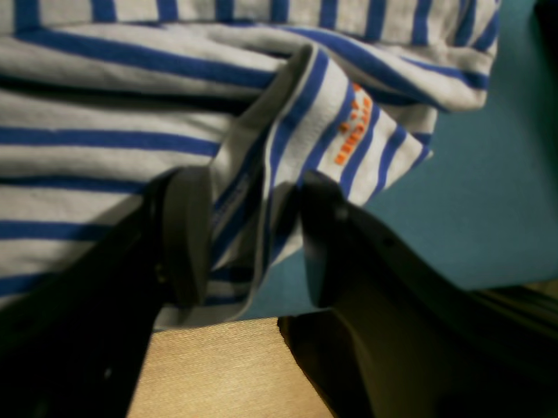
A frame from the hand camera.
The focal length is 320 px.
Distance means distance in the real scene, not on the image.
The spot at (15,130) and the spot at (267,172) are 7 cm apart.
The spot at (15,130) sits 9 cm from the camera.
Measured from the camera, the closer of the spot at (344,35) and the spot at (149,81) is the spot at (149,81).
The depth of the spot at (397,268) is 7 cm.
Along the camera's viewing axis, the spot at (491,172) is 17 cm out.
